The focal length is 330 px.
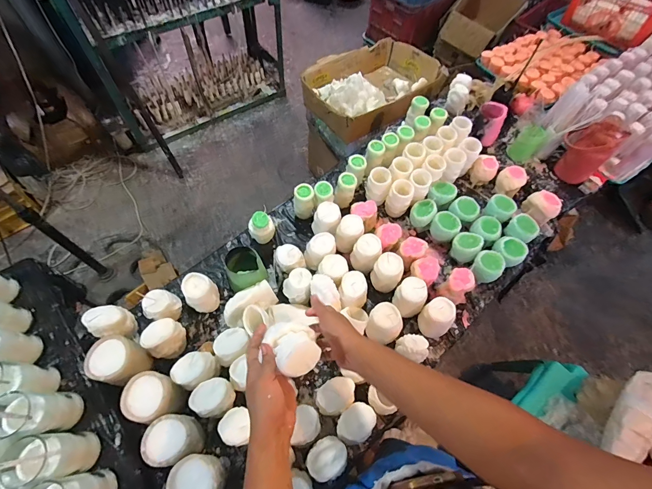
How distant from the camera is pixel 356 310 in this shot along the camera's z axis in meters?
0.744

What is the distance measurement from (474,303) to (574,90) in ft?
2.162

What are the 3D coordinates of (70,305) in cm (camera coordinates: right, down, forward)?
(-61.7, 14.7, 79.3)

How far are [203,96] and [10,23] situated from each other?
87.2cm

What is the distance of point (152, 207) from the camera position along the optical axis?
5.454 ft

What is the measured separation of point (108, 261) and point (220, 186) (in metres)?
0.631

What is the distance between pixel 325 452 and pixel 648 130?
1.160 meters

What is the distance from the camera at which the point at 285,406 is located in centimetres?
46.8

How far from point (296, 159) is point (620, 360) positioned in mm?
1810

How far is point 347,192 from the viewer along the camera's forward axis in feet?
2.865

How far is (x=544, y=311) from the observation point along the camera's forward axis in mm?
1492

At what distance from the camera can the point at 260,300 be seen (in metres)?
0.750

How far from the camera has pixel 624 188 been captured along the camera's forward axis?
1.778 metres

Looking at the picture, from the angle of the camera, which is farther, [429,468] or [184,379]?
[184,379]

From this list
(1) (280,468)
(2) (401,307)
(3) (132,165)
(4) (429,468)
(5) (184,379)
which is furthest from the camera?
(3) (132,165)

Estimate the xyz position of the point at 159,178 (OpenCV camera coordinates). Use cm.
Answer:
(-88.9, -35.1, 175.1)

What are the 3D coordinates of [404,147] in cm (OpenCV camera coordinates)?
(22.7, -28.1, 95.1)

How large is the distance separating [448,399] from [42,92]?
88.81 inches

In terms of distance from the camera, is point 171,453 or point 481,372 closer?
point 171,453

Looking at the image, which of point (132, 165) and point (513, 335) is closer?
point (513, 335)

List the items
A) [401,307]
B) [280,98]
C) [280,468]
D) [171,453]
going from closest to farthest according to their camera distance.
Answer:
[280,468] → [171,453] → [401,307] → [280,98]

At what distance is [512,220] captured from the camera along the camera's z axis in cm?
87.2

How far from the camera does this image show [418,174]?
870 mm
